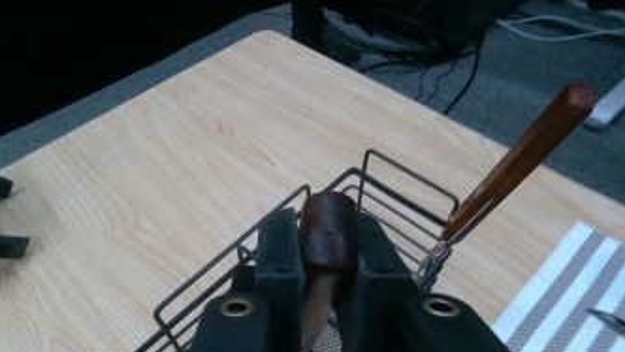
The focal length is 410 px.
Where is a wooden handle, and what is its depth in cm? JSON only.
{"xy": [567, 112], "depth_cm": 15.3}
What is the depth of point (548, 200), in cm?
40.2
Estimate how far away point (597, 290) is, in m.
0.342
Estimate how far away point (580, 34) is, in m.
1.649
